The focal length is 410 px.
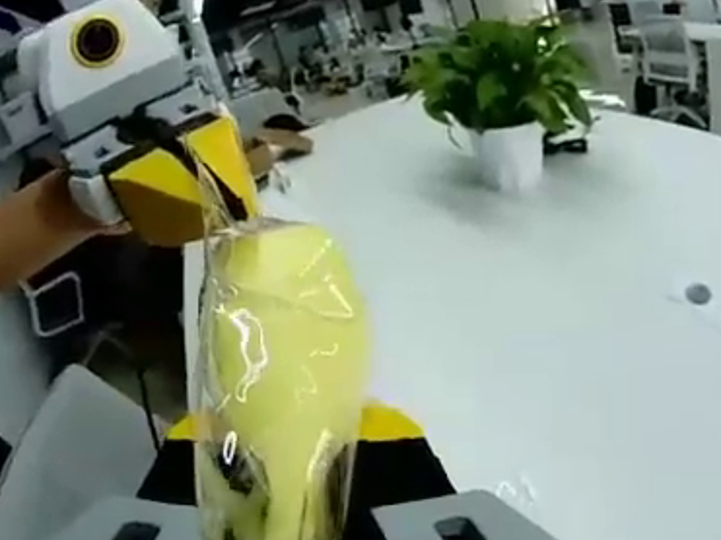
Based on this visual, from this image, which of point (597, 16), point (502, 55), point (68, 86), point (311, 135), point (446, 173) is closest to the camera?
point (68, 86)

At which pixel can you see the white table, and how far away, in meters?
(603,323), 0.413 meters

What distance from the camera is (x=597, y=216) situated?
1.910 ft

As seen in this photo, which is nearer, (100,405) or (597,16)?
(100,405)

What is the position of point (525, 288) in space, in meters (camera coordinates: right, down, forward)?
(0.217, 0.029, 0.509)

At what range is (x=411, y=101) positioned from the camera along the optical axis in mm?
1681

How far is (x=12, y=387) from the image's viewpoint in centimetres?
133.0

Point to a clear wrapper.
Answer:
[269, 401]

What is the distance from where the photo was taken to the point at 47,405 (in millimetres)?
291

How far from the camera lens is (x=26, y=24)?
7.132ft

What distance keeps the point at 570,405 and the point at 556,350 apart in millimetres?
75

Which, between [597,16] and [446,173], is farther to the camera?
[597,16]

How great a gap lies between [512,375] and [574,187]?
0.444 metres

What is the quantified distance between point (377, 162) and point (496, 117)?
48.3 cm

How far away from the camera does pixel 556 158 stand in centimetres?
80.3

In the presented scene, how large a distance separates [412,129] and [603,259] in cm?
92.9

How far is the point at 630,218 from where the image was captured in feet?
1.800

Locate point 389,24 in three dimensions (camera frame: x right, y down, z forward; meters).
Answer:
(0.532, -3.482, 5.137)

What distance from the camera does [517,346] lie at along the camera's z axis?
433 millimetres
